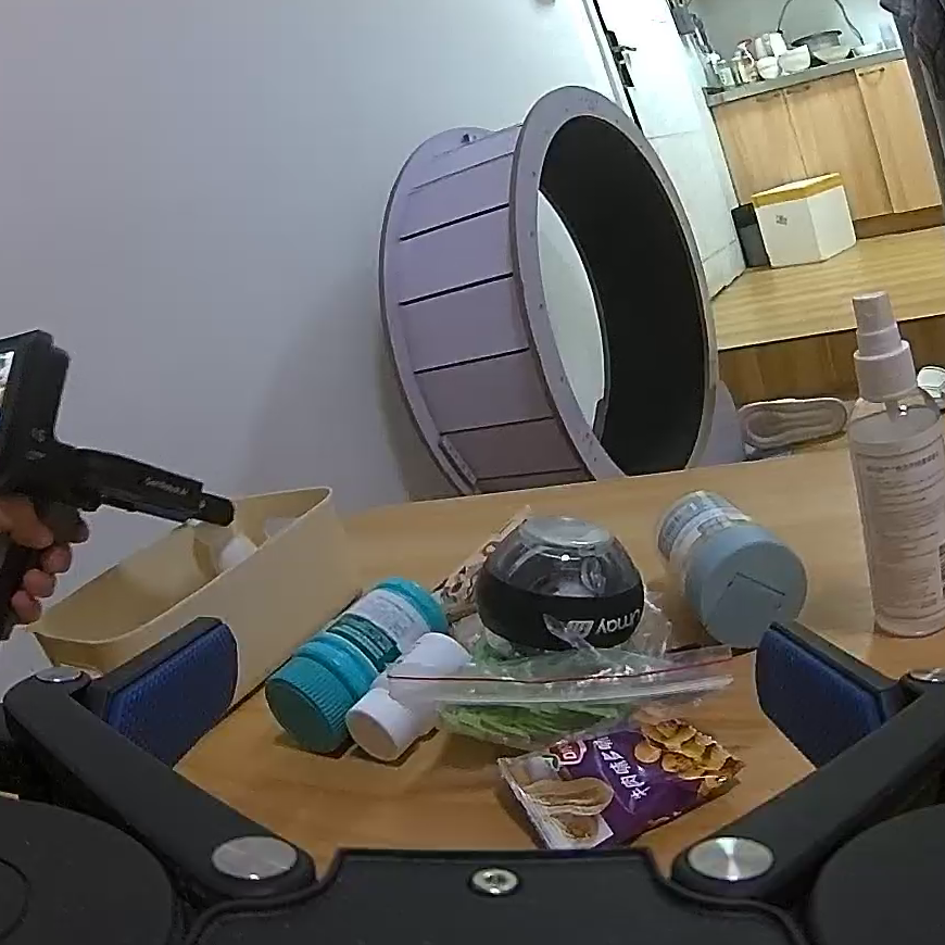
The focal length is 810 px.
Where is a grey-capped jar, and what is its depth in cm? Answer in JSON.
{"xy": [734, 570], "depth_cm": 31.8}
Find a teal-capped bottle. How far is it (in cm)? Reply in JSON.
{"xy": [354, 657], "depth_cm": 35.5}
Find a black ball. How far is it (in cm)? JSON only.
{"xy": [561, 587], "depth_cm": 31.5}
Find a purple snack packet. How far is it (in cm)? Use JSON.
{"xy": [620, 782], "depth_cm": 25.6}
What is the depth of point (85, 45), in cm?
100.3
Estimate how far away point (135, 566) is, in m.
0.513
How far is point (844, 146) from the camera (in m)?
3.135
